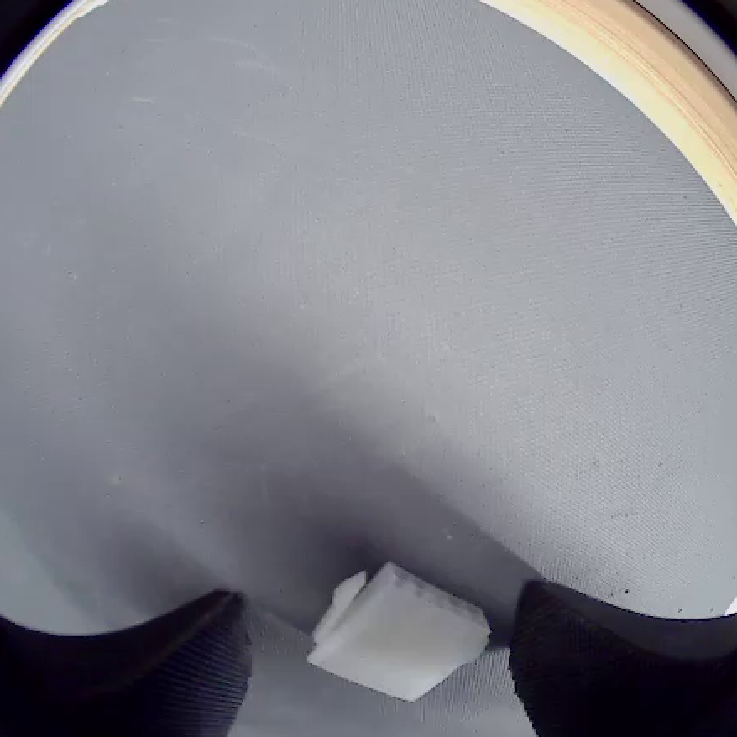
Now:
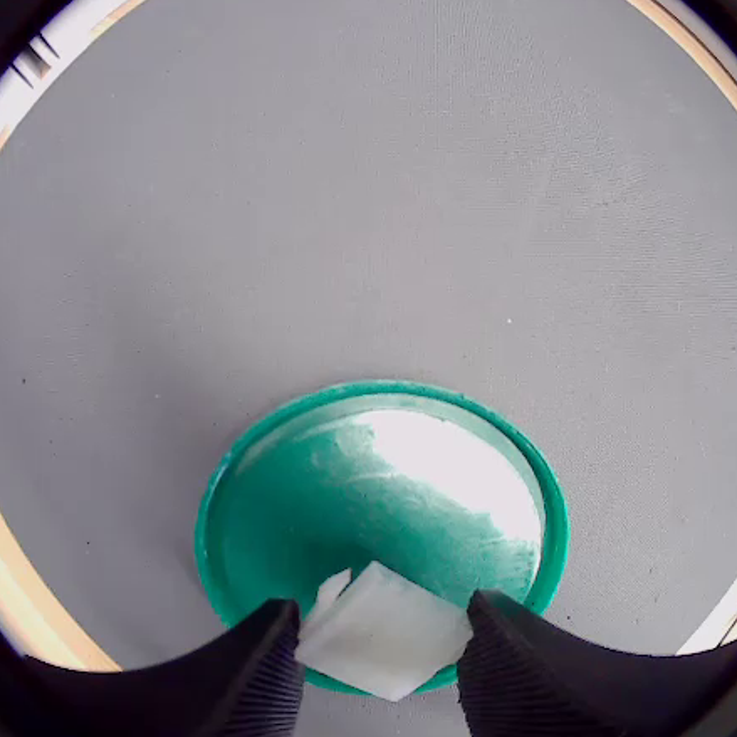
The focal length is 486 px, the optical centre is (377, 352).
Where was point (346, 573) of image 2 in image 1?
on the gripper
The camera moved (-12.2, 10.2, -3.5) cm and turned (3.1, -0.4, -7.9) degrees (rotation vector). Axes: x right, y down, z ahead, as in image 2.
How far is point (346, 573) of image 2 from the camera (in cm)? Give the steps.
Same point in image 1: it moves with the camera, so can't triangulate
Depth ≈ 9.3 cm
